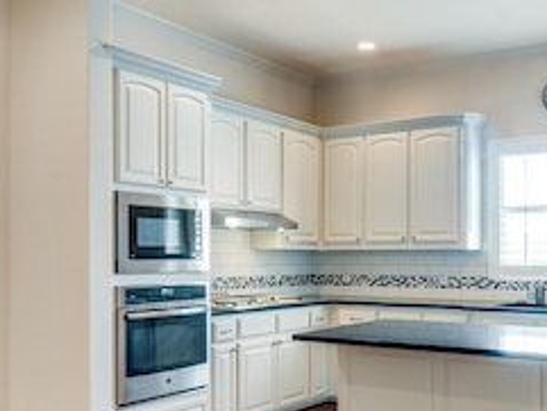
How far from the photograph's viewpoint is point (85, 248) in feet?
13.5

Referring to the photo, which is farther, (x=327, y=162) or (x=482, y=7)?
(x=327, y=162)

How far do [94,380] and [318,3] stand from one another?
2894 millimetres

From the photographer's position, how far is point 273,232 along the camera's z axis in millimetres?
6147

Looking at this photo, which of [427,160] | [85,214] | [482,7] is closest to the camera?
[85,214]

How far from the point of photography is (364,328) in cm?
387

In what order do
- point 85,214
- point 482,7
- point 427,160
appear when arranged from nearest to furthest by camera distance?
1. point 85,214
2. point 482,7
3. point 427,160

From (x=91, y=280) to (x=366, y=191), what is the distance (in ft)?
9.71

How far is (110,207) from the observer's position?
4226 millimetres

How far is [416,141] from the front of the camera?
20.0 feet

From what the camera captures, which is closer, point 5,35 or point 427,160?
point 5,35

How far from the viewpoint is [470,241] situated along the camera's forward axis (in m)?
5.85

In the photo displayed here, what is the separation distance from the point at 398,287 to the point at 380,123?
1.49 m

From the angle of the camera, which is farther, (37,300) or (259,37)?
(259,37)

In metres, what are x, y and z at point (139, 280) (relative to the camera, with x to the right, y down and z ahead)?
(-0.79, 0.46, 4.38)

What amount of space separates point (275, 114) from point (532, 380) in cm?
368

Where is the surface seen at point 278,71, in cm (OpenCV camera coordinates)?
(6, -121, 672)

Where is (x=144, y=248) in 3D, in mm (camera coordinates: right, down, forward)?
(-764, 271, 4403)

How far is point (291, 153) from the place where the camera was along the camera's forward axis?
245 inches

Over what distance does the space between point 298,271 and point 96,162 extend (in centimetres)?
305

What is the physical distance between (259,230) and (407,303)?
1.41 m

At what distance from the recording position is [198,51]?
19.3 ft

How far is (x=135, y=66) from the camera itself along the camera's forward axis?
14.5 ft
